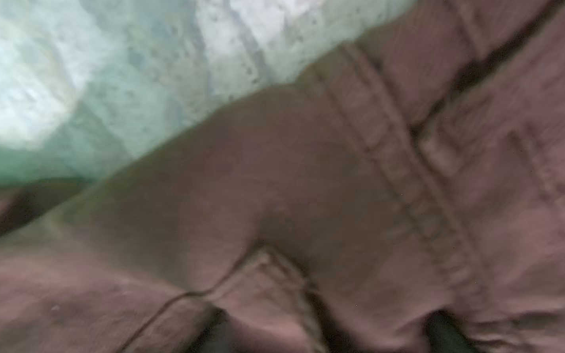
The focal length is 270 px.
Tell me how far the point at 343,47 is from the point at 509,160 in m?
0.049

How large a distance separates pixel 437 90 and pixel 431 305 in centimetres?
5.8

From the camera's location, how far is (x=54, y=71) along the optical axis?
0.090 m

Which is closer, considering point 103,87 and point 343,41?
point 343,41

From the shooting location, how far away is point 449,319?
0.079 m

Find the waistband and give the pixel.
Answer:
(428, 55)

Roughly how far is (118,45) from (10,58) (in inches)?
1.34

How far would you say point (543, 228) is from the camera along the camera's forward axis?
6.0cm

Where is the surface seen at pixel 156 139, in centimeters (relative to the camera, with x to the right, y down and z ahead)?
(-3.8, -1.1, 9.2)

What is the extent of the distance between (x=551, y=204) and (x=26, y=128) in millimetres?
157

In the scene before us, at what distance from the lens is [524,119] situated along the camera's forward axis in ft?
0.173

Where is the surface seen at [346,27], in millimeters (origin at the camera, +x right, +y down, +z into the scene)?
(17, -35, 65)

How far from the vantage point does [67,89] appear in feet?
0.299

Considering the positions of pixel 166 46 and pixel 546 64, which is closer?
pixel 546 64

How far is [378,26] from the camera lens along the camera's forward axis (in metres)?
0.061

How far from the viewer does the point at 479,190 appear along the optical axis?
6.2cm

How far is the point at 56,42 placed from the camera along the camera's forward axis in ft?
0.280

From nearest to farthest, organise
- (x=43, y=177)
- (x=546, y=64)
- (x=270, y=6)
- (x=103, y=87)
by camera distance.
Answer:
(x=546, y=64)
(x=270, y=6)
(x=103, y=87)
(x=43, y=177)
